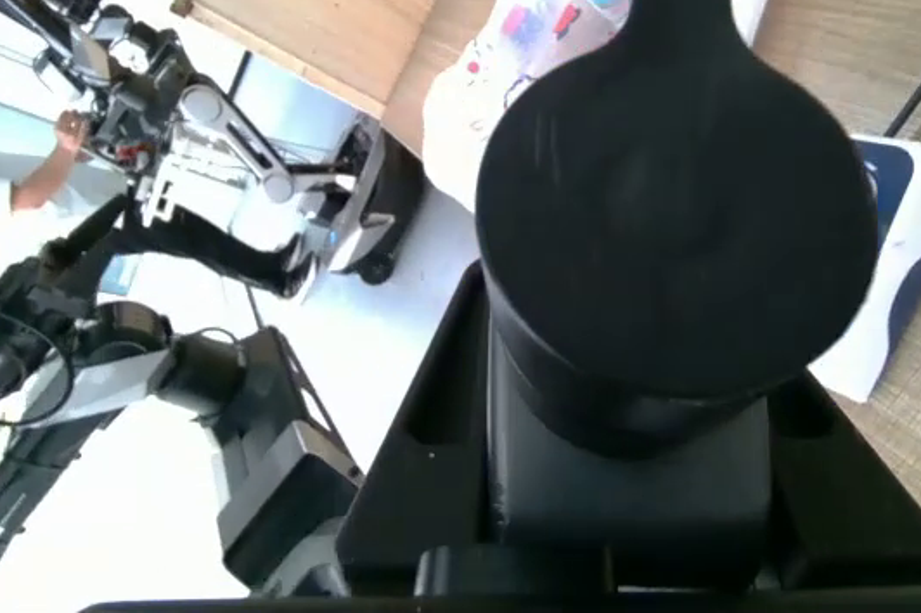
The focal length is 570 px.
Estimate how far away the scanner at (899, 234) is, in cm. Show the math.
Physical span ≈ 11.3 cm
Edge pixels: (873, 389), (916, 142)
Span in pixels = sqrt((916 - 873)^2 + (389 - 142)^2) = 251 px
Distance = focal length * physical span / span in pixels = 570 * 11.3 / 251 = 25.7 cm
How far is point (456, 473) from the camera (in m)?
0.077
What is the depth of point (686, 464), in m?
0.070
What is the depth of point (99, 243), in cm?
50.5
